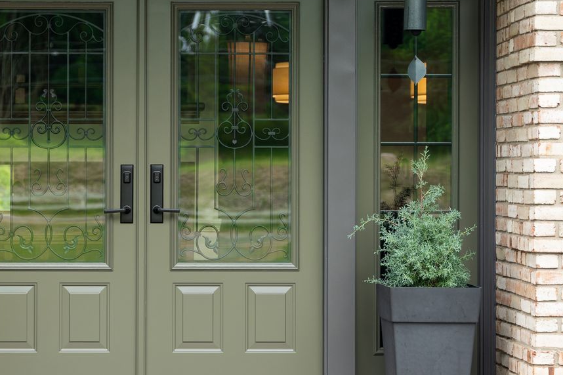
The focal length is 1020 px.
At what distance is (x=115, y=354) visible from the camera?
557cm

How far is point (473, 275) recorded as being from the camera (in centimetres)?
583

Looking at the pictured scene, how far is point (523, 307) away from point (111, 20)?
2646 mm

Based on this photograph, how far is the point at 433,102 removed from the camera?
5.84m

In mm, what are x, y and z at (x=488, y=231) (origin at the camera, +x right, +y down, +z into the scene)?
(1126, 241, 5789)

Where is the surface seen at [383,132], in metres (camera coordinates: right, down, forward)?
(0.56, -0.30, 5.80)

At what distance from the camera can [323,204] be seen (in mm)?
5699

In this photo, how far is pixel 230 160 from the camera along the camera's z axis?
567cm

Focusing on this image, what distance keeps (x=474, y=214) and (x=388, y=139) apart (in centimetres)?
63

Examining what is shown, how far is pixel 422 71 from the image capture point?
18.7 feet

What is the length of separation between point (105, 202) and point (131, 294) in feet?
1.74

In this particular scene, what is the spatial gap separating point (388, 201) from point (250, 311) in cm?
99

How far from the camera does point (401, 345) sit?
17.4ft

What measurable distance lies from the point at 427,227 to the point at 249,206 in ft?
3.27

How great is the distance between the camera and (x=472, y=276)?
5.83 meters

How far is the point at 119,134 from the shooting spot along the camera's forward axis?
5545 mm

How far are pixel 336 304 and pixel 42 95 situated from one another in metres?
1.98

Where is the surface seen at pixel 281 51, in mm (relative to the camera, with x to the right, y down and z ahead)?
(-3, -755, 5708)
